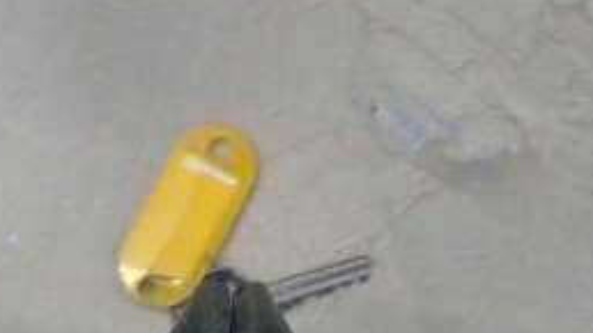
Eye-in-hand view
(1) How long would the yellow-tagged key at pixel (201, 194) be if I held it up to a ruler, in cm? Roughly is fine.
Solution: 5 centimeters
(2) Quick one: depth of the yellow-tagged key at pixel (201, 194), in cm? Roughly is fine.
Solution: 23 centimeters
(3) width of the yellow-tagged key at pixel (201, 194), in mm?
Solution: 21 millimeters
